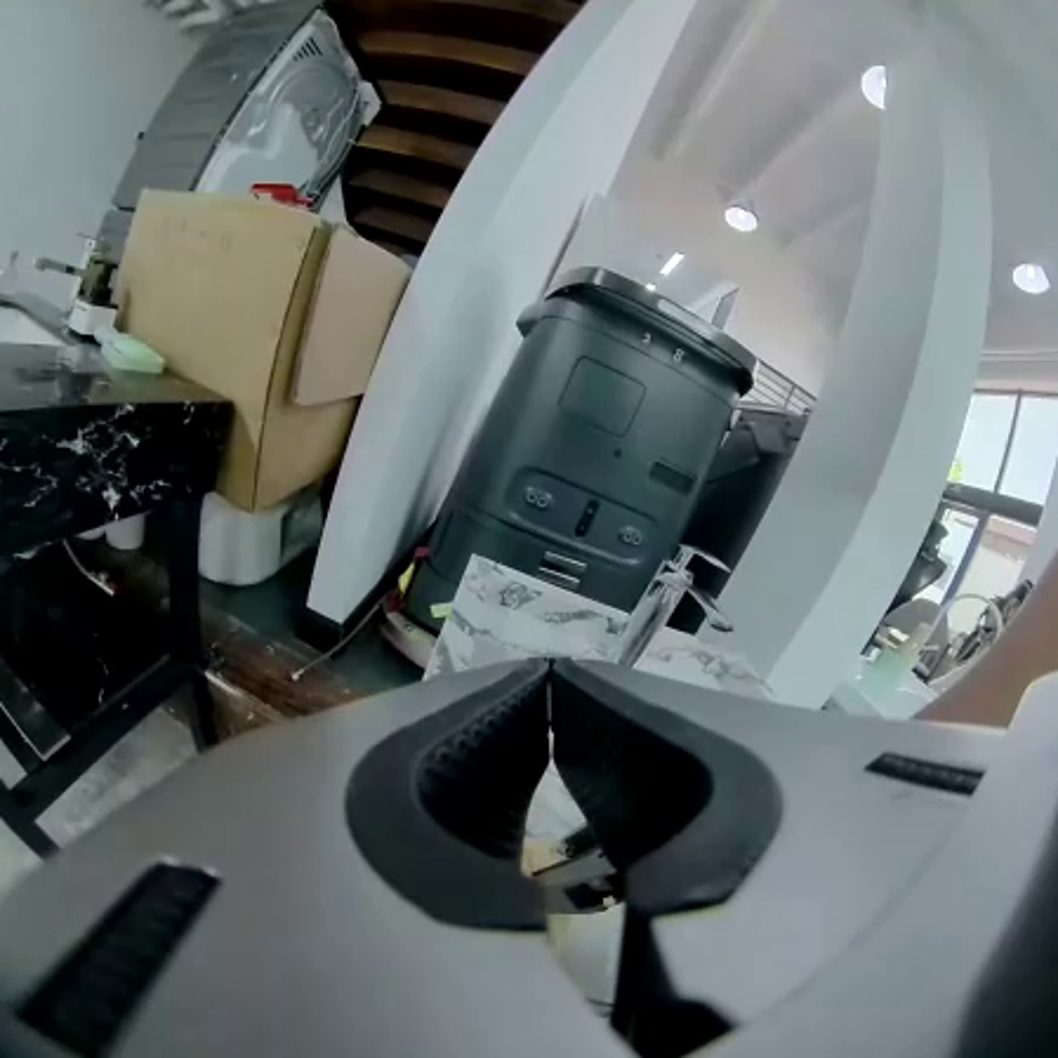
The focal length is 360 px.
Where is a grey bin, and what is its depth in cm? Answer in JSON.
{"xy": [606, 467], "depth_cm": 74.2}
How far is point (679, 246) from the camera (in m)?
3.839
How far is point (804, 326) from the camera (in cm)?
395.6
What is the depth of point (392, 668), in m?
0.753
